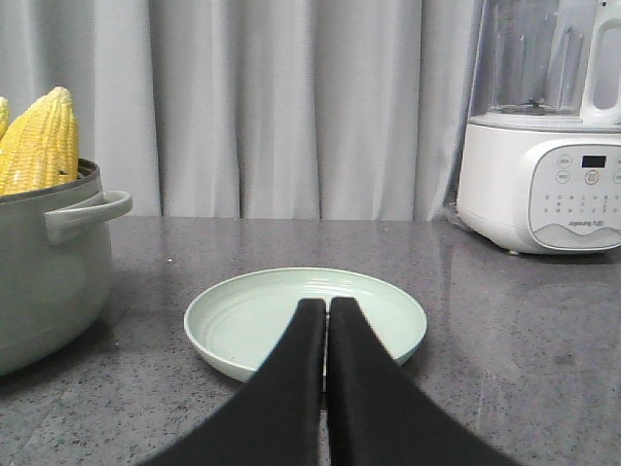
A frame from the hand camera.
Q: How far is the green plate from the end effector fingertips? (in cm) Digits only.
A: 34.7
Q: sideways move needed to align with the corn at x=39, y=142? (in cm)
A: left by 23.6
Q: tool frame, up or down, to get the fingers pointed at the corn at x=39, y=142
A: down
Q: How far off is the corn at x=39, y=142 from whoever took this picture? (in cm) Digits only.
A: 42.2
